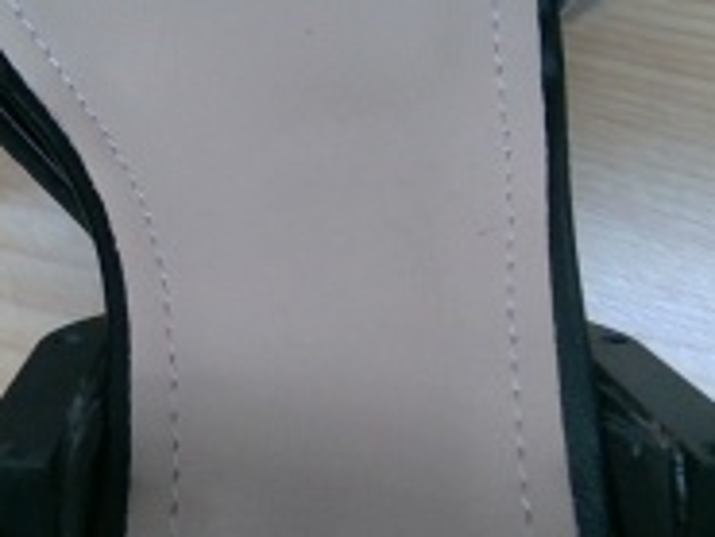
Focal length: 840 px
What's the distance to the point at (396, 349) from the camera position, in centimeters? I'd estimate 8.1 centimeters.
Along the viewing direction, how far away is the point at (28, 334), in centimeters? I'd estimate 17.0 centimeters.
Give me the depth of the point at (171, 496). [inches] The depth is 2.9 inches.
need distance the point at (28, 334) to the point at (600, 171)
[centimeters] About 11.9 centimeters.
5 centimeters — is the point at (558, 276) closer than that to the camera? no
